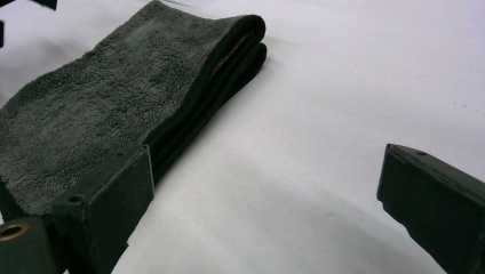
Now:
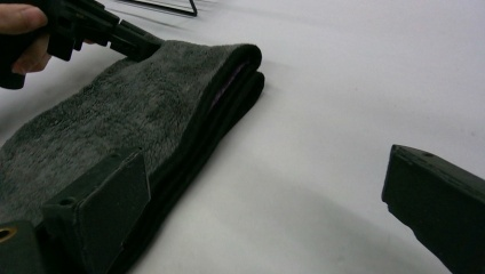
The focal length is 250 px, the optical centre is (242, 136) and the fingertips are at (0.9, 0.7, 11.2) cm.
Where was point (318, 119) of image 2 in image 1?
[317, 91]
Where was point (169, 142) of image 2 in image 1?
[171, 103]
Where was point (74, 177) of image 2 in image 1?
[77, 134]
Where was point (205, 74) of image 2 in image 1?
[209, 43]
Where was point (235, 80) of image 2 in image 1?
[238, 49]
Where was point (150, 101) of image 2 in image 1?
[154, 66]
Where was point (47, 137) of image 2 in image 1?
[50, 97]
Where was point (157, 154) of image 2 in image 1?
[158, 114]
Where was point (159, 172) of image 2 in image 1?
[160, 129]
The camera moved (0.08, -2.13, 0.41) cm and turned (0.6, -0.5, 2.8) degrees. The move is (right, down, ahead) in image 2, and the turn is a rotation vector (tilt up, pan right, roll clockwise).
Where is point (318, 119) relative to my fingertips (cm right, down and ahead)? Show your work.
Match in image 1: (317, 91)
Lens distortion: small
Corrected for the turn = (317, 91) rotated by (-0.6, 0.5, -2.8) degrees = (317, 90)
Shift in y = 90 - 119 = -29 px
Pixels from centre = 90 - 136 = -46 px
Depth = (focal length * move down - pixels from centre * move ahead) / shift = (250 * (-2.13) - (-46) * 0.41) / (-29) = (-532.5 - (-18.86)) / (-29) = -513.64 / (-29) = 17.7 cm
Right of the camera = (x - centre x) * depth / focal length = (318 - 242) * 17.7 / 250 = 5.4 cm
Down from the camera = (y - centre y) * depth / focal length = (119 - 136) * 17.7 / 250 = -1.2 cm
From the fingertips = (right, down, depth) - fingertips = (5.4, -1.2, 17.7) - (0.9, 0.7, 11.2) = (4.5, -1.9, 6.5) cm
Would closing now pinch that exact spot? no
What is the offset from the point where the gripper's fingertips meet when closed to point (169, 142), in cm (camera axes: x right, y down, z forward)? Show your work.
Match in image 1: (171, 103)
Lens distortion: small
Corrected for the turn = (171, 103) rotated by (-0.6, 0.5, -2.8) degrees = (172, 109)
Shift in y = 109 - 142 = -33 px
Pixels from centre = 109 - 136 = -27 px
Depth = (focal length * move down - pixels from centre * move ahead) / shift = (250 * (-2.13) - (-27) * 0.41) / (-33) = (-532.5 - (-11.07)) / (-33) = -521.43 / (-33) = 15.8 cm
Right of the camera = (x - centre x) * depth / focal length = (169 - 242) * 15.8 / 250 = -4.6 cm
Down from the camera = (y - centre y) * depth / focal length = (142 - 136) * 15.8 / 250 = 0.4 cm
From the fingertips = (right, down, depth) - fingertips = (-4.6, 0.4, 15.8) - (0.9, 0.7, 11.2) = (-5.5, -0.3, 4.6) cm
Would closing now pinch that exact spot? no
